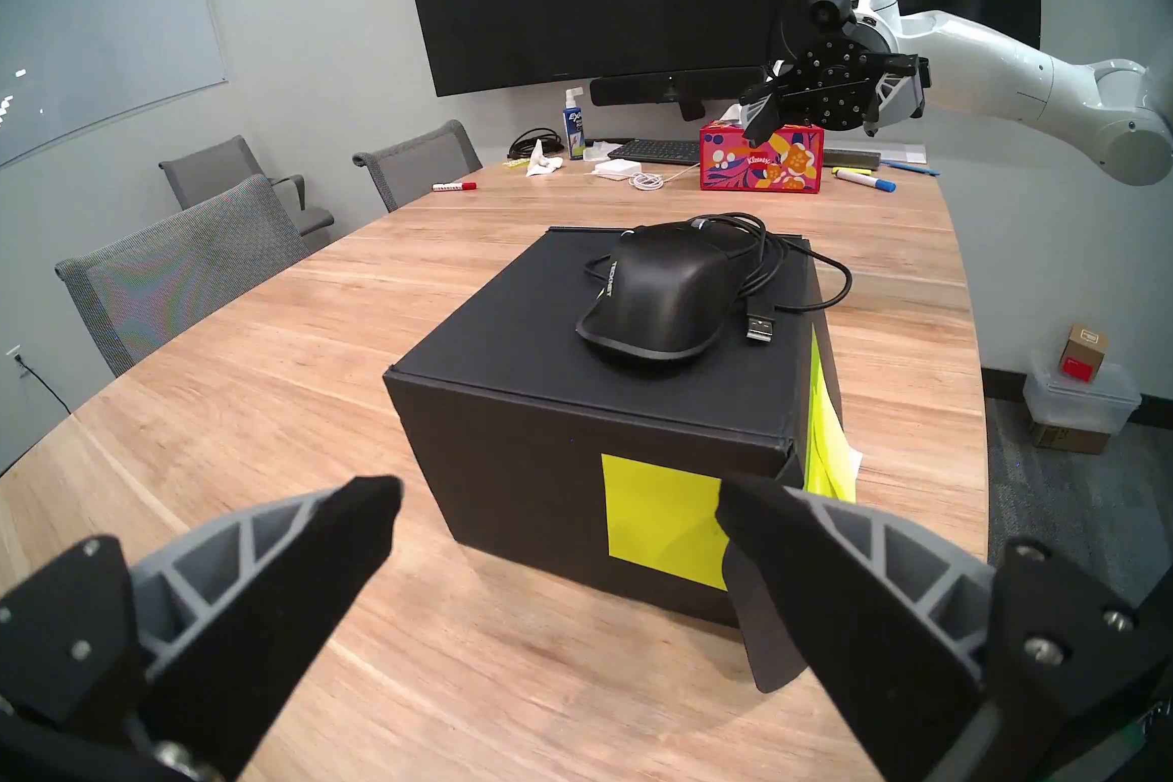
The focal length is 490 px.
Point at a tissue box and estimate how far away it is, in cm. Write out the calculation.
Position in the image: (784, 162)
Edges: (700, 154), (821, 158)
Span in pixels = √((821 - 700)² + (158 - 154)²) = 121 px
Actual span ≈ 22.1 cm
Distance = focal length × actual span / span in pixels = 490 × 22.1 / 121 = 89.5 cm
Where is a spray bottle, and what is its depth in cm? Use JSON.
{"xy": [573, 123], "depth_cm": 132.2}
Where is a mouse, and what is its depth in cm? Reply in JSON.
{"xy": [672, 277], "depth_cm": 23.3}
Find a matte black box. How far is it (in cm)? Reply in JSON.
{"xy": [510, 409], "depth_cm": 23.5}
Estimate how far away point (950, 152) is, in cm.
109.6
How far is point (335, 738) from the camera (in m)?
0.242
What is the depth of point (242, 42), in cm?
198.7
